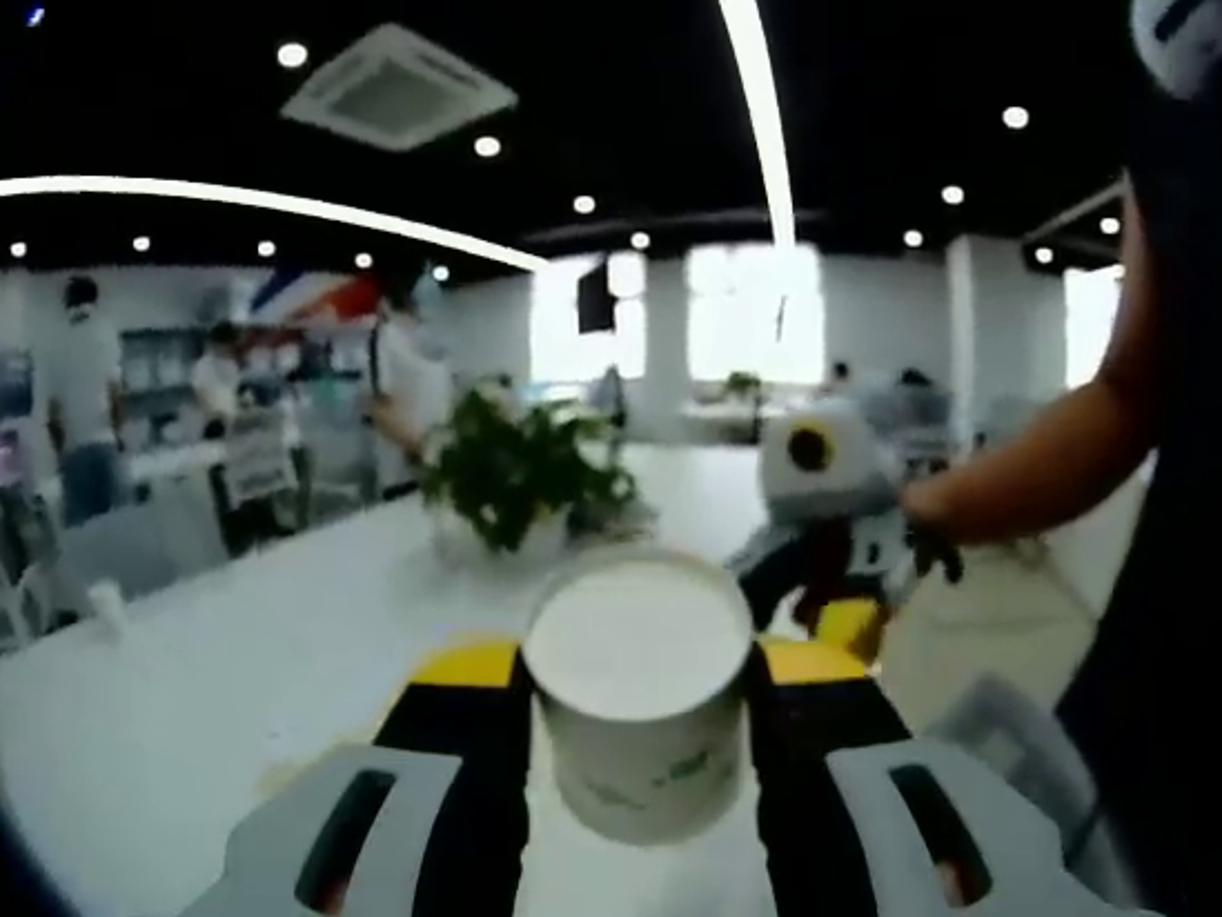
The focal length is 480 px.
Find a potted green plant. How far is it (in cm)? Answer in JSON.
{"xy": [513, 470], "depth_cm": 76.0}
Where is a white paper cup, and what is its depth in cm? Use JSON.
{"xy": [639, 637], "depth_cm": 10.2}
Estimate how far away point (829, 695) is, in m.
0.076
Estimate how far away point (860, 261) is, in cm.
449.0
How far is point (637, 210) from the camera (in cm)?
449.0
